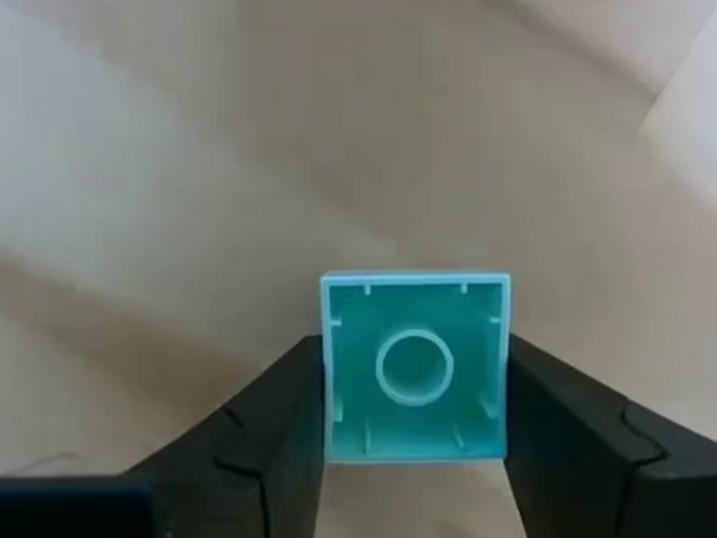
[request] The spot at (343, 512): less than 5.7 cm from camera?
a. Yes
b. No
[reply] b. No
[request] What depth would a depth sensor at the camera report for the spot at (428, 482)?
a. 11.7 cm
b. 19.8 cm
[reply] a. 11.7 cm
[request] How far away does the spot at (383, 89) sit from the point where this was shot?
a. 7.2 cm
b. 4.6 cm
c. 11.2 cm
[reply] c. 11.2 cm
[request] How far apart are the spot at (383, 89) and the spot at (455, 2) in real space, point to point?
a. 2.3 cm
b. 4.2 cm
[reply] a. 2.3 cm
